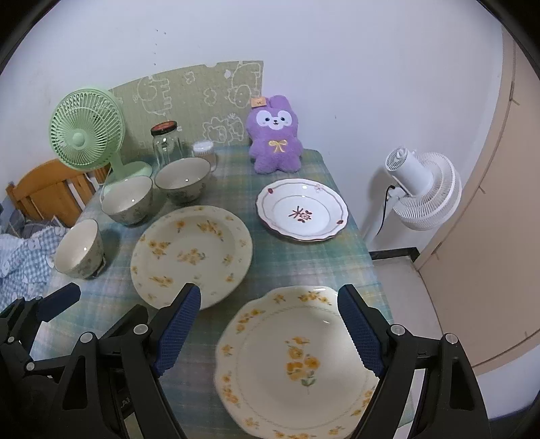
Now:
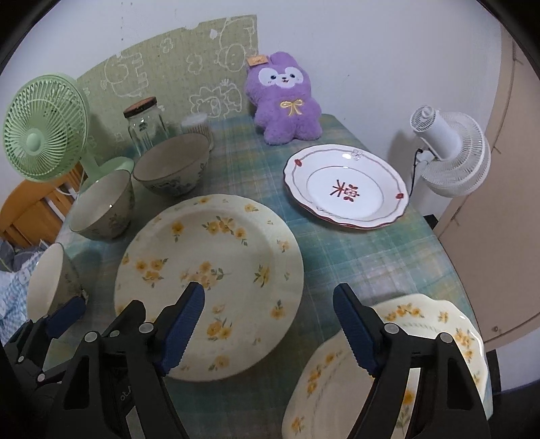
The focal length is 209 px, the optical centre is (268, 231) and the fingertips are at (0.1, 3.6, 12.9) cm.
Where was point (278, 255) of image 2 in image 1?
[238, 248]
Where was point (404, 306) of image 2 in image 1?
[314, 292]
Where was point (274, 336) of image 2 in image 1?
[224, 291]
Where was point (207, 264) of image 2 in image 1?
[195, 249]
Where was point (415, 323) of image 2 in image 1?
[324, 308]
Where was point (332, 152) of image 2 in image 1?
[299, 184]
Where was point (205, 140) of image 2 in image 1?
[208, 165]
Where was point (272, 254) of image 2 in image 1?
[235, 247]
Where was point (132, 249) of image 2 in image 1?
[148, 233]
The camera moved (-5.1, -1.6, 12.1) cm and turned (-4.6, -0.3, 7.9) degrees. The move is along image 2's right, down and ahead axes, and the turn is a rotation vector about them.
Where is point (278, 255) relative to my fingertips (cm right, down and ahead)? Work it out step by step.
In image 1: (238, 248)
Lens distortion: small
With the camera's turn undone = (238, 248) rotated by (4.6, 0.3, -7.9) degrees = (241, 235)
Parallax in x = 241 − 278 = -37 px
Pixels from centre = 241 − 268 = -27 px
Depth = (focal length × move right − pixels from centre × move ahead) / parallax = (209 × (-5.1) − (-27) × 12.1) / (-37) = (-1065.9 − (-326.7)) / (-37) = -739.2 / (-37) = 20.0 cm
Right of the camera = (x − centre x) × depth / focal length = (278 − 268) × 20.0 / 209 = 1.0 cm
Down from the camera = (y − centre y) × depth / focal length = (255 − 231) × 20.0 / 209 = 2.3 cm
From the fingertips = (right, down, depth) − fingertips = (1.0, 2.3, 20.0) − (0.1, 3.6, 12.9) = (0.9, -1.3, 7.1) cm
Is that point where the fingertips would close? no
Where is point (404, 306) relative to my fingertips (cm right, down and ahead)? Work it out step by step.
In image 1: (314, 292)
Lens distortion: too large to triangulate
Depth ≈ 14.8 cm
Right of the camera ≈ 12.2 cm
Down from the camera ≈ 6.6 cm
From the fingertips = (right, down, depth) − fingertips = (12.2, 6.6, 14.8) − (0.1, 3.6, 12.9) = (12.1, 3.0, 1.9) cm
Is that point where the fingertips would close? no
